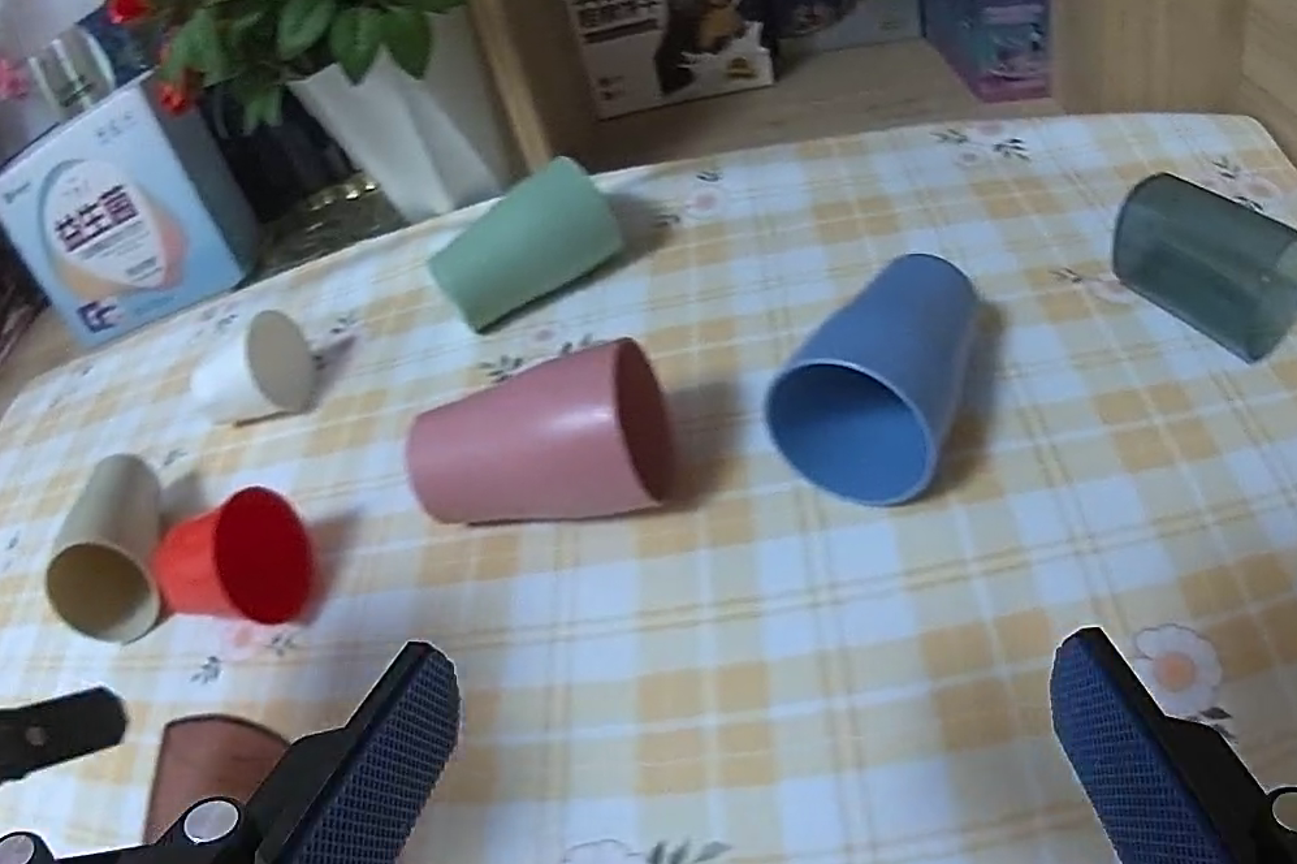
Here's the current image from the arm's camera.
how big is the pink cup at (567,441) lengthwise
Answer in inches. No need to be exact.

5

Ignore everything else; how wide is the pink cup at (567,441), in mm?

62

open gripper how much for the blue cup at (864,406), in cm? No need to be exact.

6

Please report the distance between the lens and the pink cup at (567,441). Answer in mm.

305

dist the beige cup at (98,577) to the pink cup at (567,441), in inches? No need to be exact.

13

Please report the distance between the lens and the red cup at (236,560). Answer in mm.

313

